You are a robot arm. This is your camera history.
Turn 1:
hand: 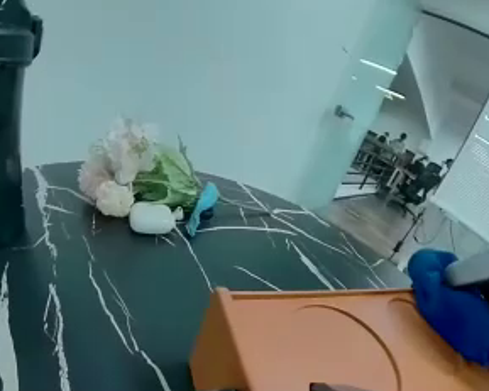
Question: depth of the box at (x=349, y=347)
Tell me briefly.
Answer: It's roughly 12.5 centimeters from the lens.

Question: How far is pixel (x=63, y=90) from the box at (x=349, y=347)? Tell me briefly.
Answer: I'd say 97.6 centimeters.

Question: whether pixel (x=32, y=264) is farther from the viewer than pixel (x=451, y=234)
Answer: no

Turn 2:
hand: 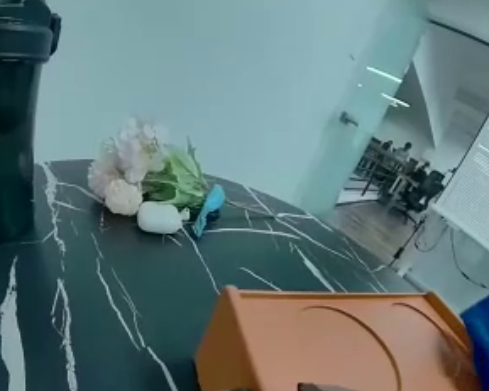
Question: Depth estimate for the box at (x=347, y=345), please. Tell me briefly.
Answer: I'd say 12.9 centimeters.

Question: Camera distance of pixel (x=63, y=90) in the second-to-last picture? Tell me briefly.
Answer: 73.1 centimeters, roughly.

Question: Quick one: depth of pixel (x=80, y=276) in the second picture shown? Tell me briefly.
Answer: Approximately 19.9 centimeters.

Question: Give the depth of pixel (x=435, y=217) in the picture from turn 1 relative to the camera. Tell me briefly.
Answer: I'd estimate 169.9 centimeters.

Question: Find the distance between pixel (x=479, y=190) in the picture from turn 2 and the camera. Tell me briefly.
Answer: The depth is 175.3 centimeters.

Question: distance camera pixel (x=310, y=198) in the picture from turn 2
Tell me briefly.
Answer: Around 220.0 centimeters.

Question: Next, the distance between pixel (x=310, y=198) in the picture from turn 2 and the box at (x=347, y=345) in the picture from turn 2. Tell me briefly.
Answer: Best guess: 213.4 centimeters.

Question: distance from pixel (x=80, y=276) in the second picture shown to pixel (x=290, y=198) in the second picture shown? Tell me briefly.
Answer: Around 186.7 centimeters, point to point.

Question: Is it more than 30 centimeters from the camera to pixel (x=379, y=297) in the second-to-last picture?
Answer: no

